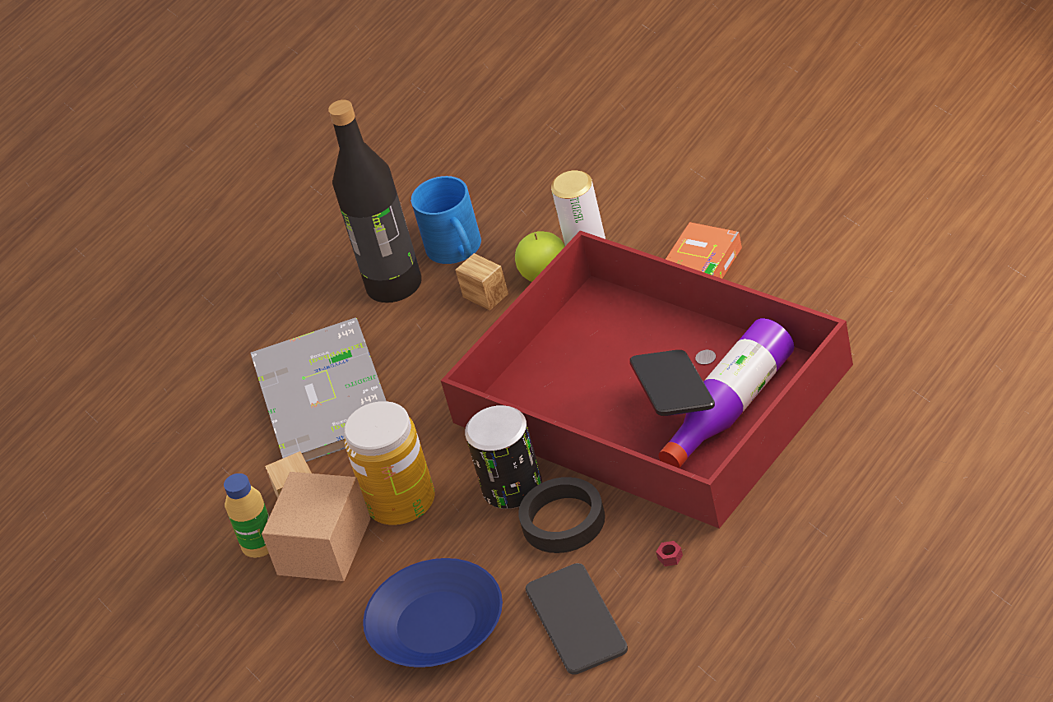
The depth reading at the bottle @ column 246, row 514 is 11 feet.
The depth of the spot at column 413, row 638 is 11 feet.
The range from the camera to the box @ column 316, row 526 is 11 feet.
